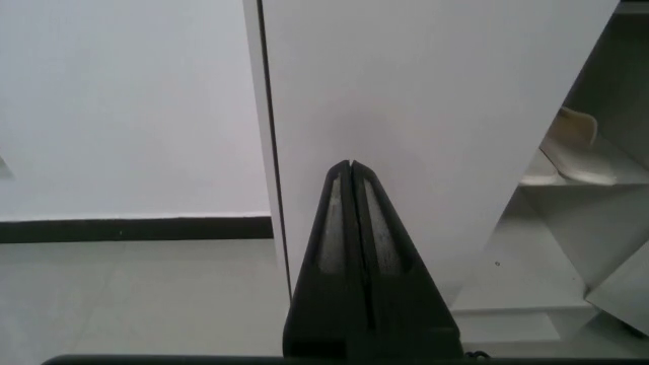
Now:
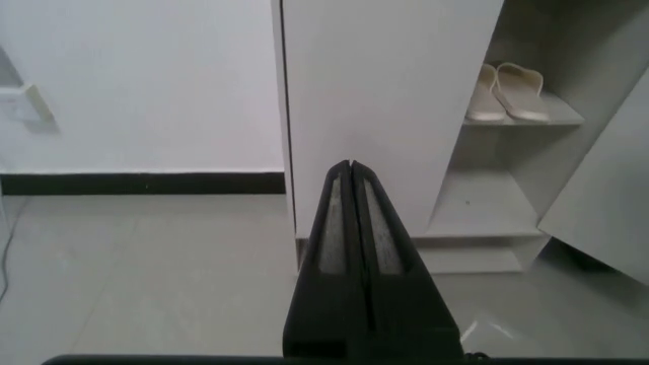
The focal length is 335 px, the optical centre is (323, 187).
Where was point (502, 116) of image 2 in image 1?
[554, 178]
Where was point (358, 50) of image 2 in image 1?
[370, 117]
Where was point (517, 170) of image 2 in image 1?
[556, 223]
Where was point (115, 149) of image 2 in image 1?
[80, 194]
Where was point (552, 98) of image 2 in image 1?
[606, 147]
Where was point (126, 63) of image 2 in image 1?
[84, 100]
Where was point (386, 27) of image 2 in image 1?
[412, 87]
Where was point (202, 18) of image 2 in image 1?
[172, 48]
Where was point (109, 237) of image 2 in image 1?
[73, 297]
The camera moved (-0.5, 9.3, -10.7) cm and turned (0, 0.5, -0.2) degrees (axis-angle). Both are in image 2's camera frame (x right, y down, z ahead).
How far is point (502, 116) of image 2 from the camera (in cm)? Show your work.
In image 1: (554, 178)
Lens distortion: small
Corrected for the turn = (554, 178) rotated by (0, -0.5, 0.2) degrees = (550, 179)
Disparity in y = 179 - 116 = 63 px
Pixels from centre = 179 - 187 = -8 px
Depth = (focal length × move down - pixels from centre × move ahead) / disparity = (335 × 9.3 - (-8) × (-10.7)) / 63 = (3115.5 - 85.6) / 63 = 3029.9 / 63 = 48.1 cm
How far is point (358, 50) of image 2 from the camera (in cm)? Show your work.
In image 1: (370, 117)
Lens distortion: small
Corrected for the turn = (370, 117) rotated by (0, -0.5, 0.2) degrees = (367, 117)
Disparity in y = 117 - 50 = 67 px
Pixels from centre = 117 - 187 = -70 px
Depth = (focal length × move down - pixels from centre × move ahead) / disparity = (335 × 9.3 - (-70) × (-10.7)) / 67 = (3115.5 - 749) / 67 = 2366.5 / 67 = 35.3 cm
